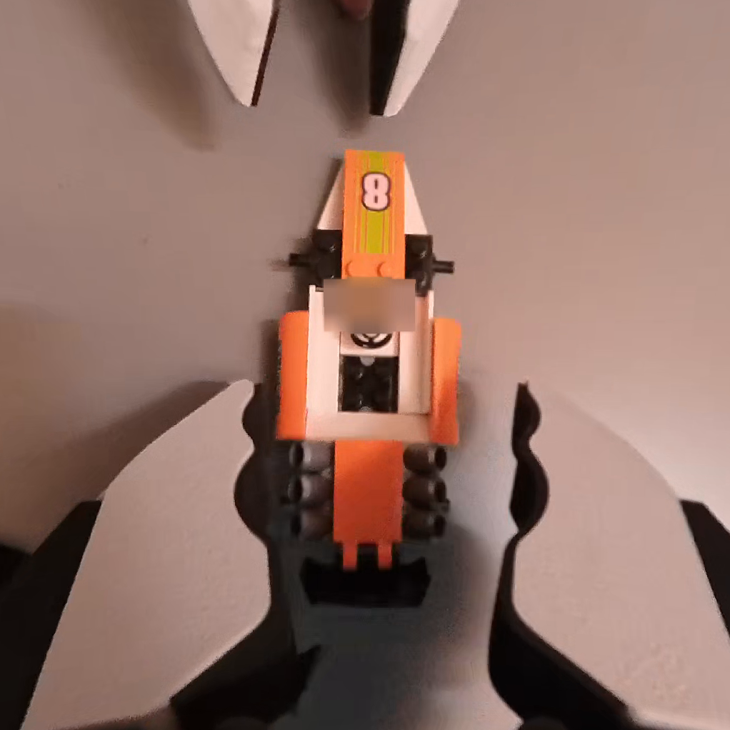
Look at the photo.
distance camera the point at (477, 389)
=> Around 0.163 m.
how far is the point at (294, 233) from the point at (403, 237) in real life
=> About 0.033 m.
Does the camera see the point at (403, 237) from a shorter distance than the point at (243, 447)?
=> no
